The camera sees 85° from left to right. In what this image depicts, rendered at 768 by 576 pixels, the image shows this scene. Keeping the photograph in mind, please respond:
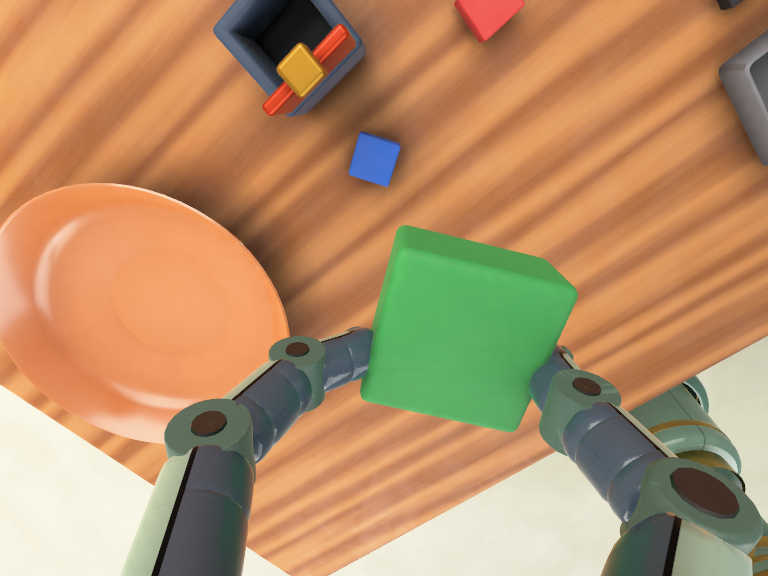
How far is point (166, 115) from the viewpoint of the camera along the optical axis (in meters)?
0.345

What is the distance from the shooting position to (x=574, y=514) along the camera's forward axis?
1.736m

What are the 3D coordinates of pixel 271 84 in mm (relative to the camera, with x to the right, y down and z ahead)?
(-75, -135, 276)

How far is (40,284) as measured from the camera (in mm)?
383

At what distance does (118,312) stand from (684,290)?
1.833 ft

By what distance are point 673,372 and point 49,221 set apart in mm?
614

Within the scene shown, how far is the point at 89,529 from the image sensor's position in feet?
5.994

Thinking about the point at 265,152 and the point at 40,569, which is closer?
the point at 265,152

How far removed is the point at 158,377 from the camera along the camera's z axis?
1.442 ft

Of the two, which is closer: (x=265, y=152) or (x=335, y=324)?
(x=265, y=152)

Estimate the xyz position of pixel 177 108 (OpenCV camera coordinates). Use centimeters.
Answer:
(-17.0, -14.8, 34.3)

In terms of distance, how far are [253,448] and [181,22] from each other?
14.44 inches

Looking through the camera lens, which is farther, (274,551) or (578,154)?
(274,551)

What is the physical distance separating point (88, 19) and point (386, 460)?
1.672ft

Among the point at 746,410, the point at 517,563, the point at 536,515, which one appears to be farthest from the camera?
the point at 517,563

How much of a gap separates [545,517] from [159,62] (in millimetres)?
2011

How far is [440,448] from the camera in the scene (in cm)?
49.6

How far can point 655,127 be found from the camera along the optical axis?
343 millimetres

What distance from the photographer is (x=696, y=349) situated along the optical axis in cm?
43.2

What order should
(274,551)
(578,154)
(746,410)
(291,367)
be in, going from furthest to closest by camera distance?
(746,410) → (274,551) → (578,154) → (291,367)

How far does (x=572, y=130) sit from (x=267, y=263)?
294mm

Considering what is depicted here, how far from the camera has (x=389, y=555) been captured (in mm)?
1869

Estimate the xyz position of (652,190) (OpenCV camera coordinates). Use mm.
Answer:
(235, -85, 365)
